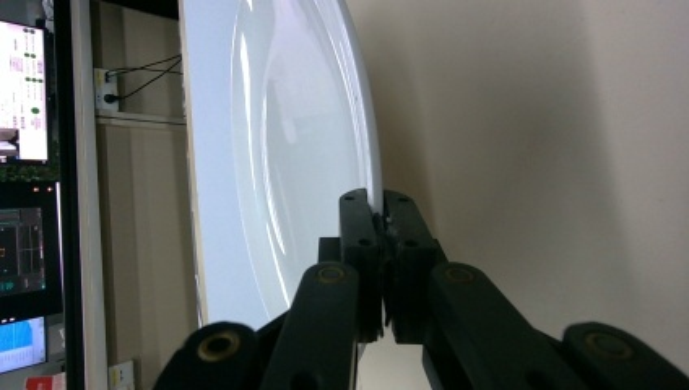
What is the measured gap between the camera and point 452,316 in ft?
0.202

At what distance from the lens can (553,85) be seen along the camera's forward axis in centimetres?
13.7

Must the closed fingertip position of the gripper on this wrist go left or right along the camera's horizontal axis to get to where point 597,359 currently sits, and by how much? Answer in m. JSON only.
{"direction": "right", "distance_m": 0.028}

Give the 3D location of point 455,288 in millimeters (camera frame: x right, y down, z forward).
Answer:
(21, 18, 67)

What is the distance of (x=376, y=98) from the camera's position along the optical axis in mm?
213

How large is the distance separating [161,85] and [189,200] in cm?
52.6

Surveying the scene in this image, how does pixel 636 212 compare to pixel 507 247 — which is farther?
pixel 507 247

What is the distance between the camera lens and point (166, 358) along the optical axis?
4.716 feet

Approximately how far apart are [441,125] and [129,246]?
1.554 meters

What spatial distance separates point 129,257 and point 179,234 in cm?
20.9

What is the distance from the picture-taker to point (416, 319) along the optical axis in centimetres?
8.0

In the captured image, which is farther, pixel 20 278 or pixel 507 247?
pixel 20 278

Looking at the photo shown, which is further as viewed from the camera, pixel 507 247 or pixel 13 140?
pixel 13 140

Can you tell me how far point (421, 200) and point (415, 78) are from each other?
66mm

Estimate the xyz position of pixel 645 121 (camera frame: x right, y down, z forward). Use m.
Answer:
(0.099, -0.025, 0.115)

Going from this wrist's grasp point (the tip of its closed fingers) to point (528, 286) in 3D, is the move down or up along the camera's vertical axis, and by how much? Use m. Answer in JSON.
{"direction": "down", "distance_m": 0.030}

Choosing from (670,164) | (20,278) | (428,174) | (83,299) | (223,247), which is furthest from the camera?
(20,278)

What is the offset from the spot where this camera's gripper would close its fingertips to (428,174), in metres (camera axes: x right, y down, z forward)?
(0.034, -0.018, 0.071)

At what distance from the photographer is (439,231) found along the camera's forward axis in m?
0.179

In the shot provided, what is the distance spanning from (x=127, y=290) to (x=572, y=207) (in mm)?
1615

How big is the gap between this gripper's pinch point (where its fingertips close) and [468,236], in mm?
73

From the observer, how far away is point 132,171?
4.775 ft

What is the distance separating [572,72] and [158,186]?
64.50 inches

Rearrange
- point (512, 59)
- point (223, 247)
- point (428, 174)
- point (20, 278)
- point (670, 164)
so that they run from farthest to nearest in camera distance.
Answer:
point (20, 278) → point (223, 247) → point (428, 174) → point (512, 59) → point (670, 164)

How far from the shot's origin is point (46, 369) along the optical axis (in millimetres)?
3286

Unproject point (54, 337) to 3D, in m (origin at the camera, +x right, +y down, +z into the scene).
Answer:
(-2.770, 1.353, 3.341)

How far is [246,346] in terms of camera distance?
2.20 inches
